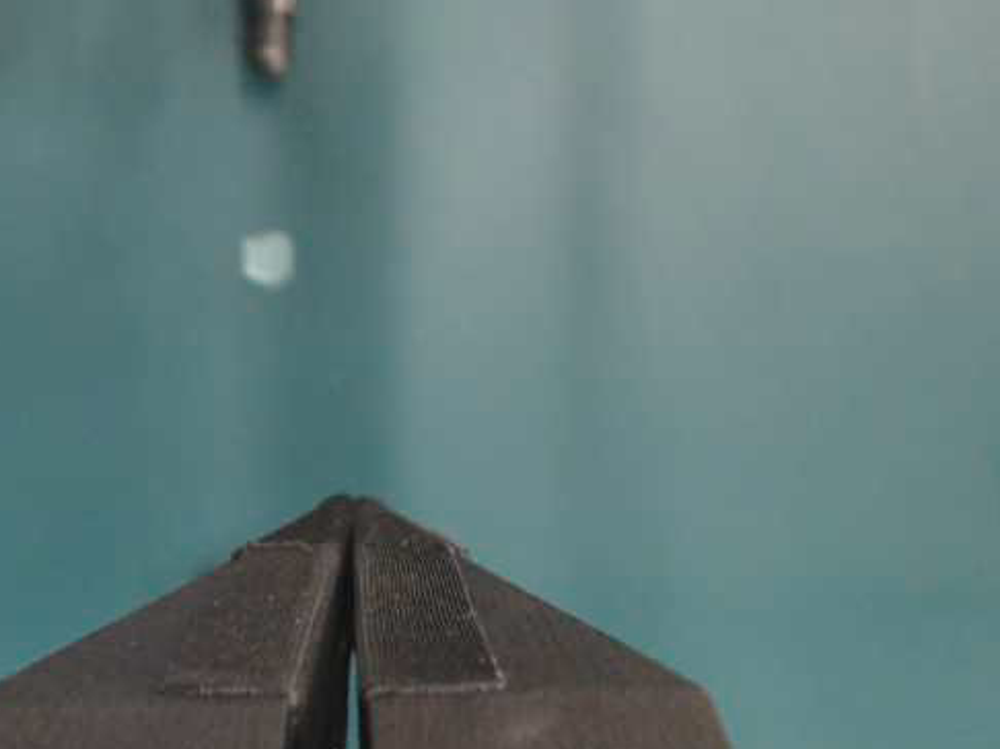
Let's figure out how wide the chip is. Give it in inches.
Approximately 0.5 inches.
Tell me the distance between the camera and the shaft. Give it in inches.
About 13.6 inches from the camera.
